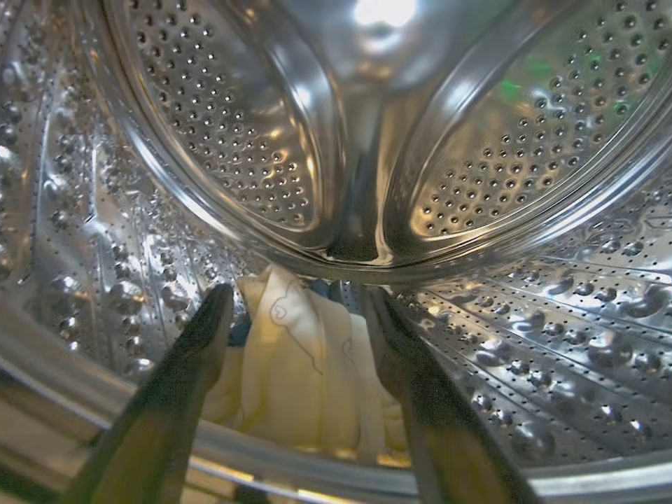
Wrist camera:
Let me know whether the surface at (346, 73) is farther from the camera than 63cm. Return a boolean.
False
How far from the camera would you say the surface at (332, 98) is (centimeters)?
30.2cm.
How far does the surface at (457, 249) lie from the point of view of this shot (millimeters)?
393mm.
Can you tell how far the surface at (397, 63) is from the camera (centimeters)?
29.0cm.
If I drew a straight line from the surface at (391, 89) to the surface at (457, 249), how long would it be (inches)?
7.4in.
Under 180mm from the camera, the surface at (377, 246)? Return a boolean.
False
